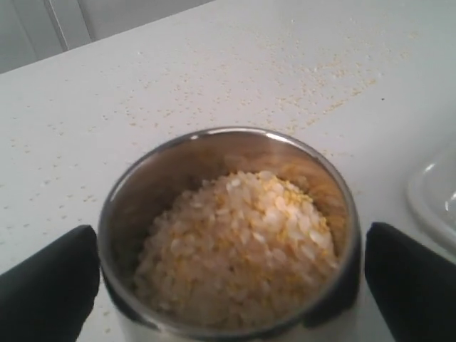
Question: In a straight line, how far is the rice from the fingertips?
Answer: 0.8 centimeters

